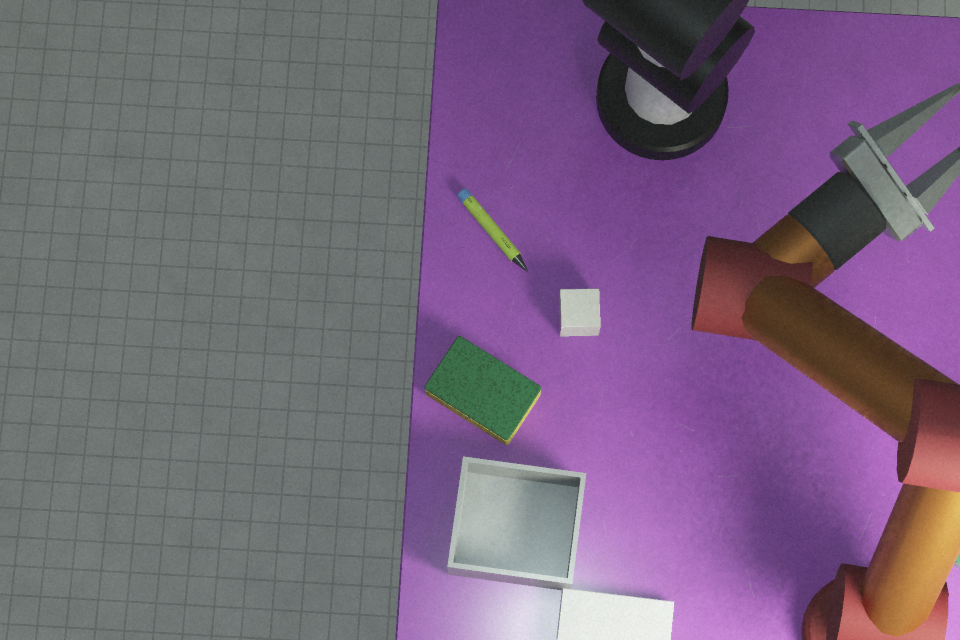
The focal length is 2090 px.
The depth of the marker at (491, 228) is 2.20 meters.
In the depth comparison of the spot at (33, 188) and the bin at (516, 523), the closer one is the bin at (516, 523).
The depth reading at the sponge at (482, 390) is 2.14 meters.
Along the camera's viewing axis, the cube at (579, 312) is 2.15 meters out.
